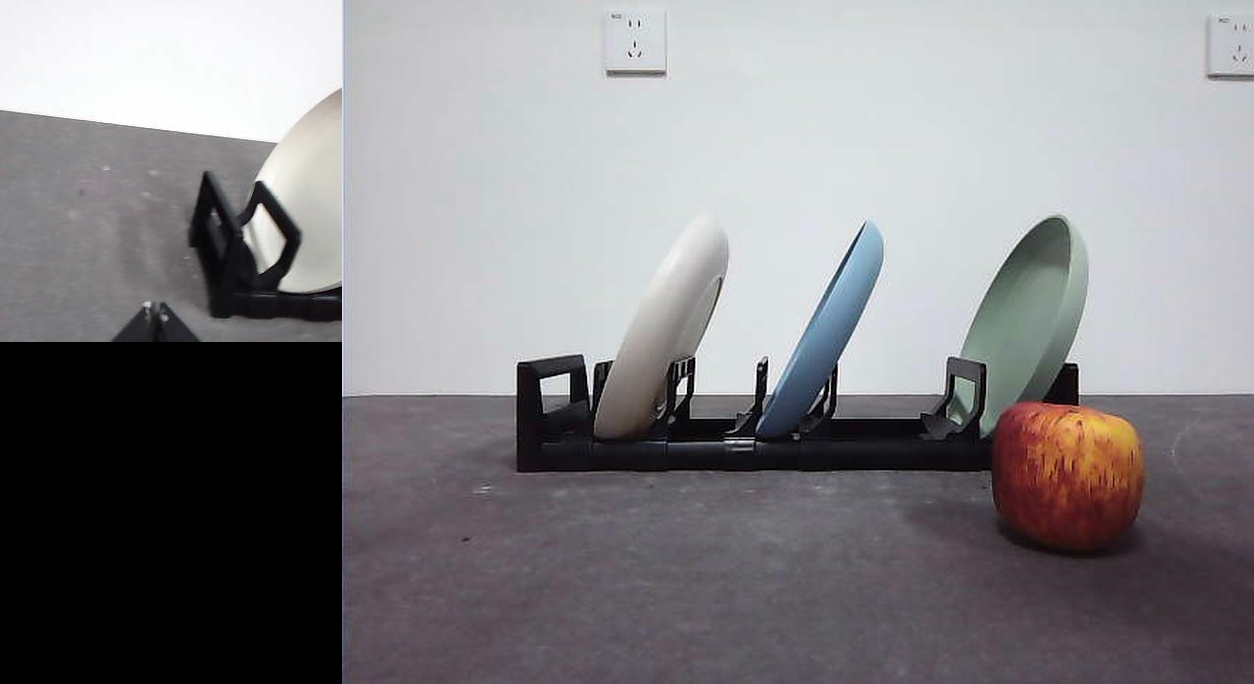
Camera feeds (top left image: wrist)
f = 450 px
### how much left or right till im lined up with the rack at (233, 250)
0.057 m right, more or less.

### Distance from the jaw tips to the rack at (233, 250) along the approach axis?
Roughly 0.207 m.

